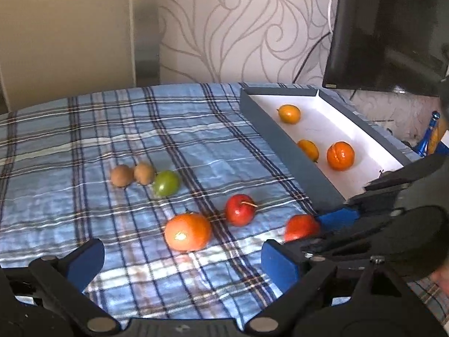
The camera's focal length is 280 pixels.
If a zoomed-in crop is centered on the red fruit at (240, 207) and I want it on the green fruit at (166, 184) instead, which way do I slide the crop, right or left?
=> left
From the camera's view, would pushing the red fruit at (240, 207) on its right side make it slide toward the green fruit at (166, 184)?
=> yes
